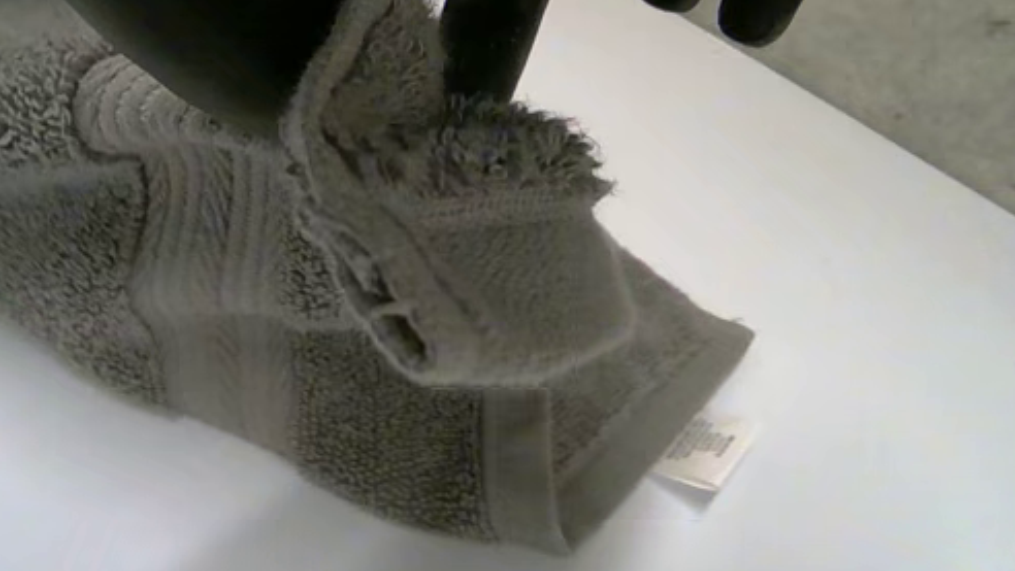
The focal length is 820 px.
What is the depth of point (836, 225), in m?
0.545
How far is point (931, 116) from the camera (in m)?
0.616
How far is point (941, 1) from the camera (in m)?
0.586
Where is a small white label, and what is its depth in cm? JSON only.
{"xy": [702, 450], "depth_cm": 40.3}
